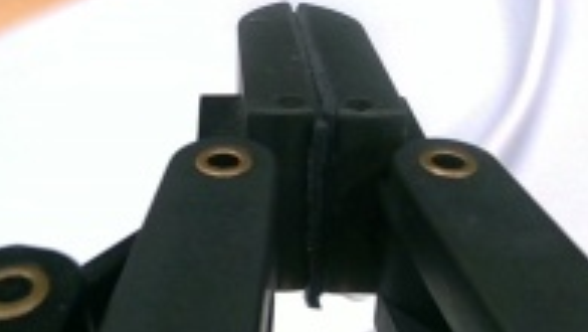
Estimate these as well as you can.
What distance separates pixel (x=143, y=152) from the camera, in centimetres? 29.9 centimeters
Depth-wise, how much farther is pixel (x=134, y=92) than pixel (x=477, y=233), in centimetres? 25.4 centimeters
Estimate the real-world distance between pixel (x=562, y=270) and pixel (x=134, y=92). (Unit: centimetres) 28.3 centimeters
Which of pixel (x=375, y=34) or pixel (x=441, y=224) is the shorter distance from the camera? pixel (x=441, y=224)
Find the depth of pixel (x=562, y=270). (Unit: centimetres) 6.1 centimeters
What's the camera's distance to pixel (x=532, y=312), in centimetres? 5.6 centimeters
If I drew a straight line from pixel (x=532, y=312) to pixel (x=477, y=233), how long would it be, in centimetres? 1.1 centimeters
